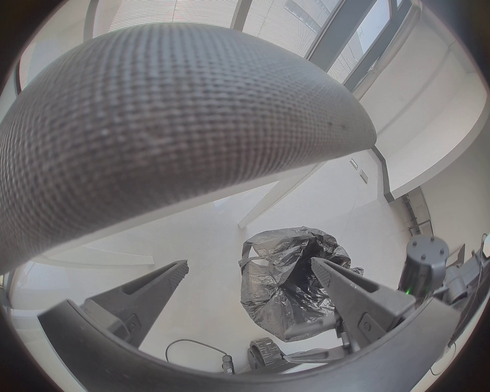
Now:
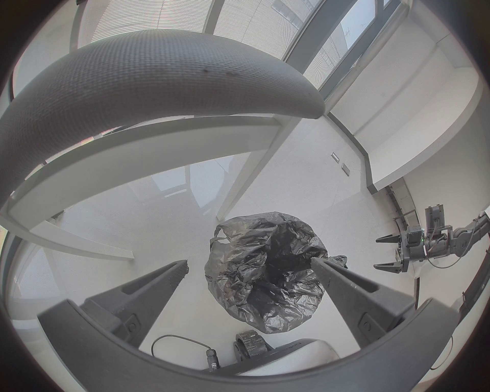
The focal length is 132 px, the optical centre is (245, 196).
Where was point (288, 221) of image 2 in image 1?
[316, 236]
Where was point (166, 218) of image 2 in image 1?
[187, 222]
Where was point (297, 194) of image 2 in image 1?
[316, 201]
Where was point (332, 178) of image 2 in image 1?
[350, 184]
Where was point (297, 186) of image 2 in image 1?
[317, 193]
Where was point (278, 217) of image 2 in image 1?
[307, 233]
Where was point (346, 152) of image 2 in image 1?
[364, 157]
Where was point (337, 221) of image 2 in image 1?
[354, 230]
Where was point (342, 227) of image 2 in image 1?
[358, 236]
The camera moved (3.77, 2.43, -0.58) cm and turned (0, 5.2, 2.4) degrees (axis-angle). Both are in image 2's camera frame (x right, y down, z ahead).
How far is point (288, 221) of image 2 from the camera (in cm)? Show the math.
Same point in image 1: (316, 236)
Lens distortion: too large to triangulate
Depth by eye ≈ 26.7 cm
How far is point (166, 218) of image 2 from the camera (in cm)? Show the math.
Same point in image 1: (187, 222)
Lens distortion: too large to triangulate
Depth by eye ≈ 40.0 cm
